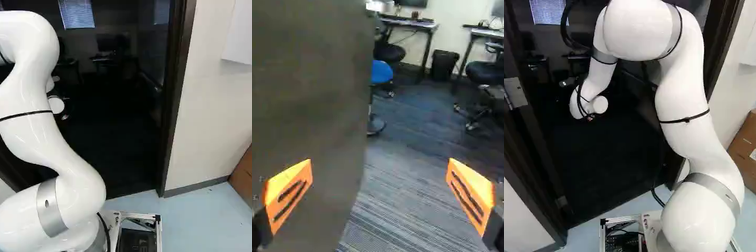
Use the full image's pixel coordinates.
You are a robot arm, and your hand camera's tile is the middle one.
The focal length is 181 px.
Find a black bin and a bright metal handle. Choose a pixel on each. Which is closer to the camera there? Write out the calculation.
Black bin: pixel (445, 65), depth ≈ 265.6 cm
Bright metal handle: pixel (381, 4), depth ≈ 54.0 cm
Compare the depths: 54.0 < 265.6
Closer to the camera: bright metal handle
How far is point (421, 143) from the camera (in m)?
1.549
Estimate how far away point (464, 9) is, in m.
2.402
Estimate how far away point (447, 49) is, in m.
2.748
